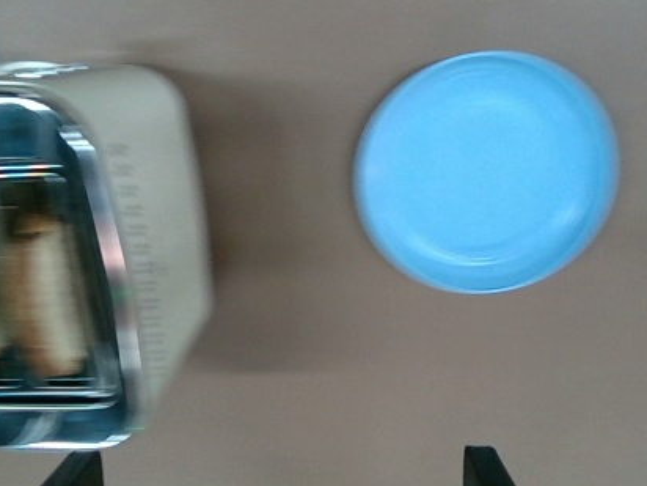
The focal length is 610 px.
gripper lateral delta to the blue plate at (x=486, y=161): 0.141m right
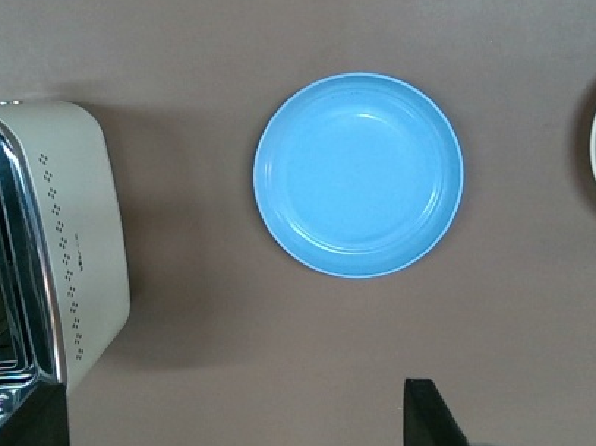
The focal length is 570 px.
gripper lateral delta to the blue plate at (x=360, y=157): 0.093m right
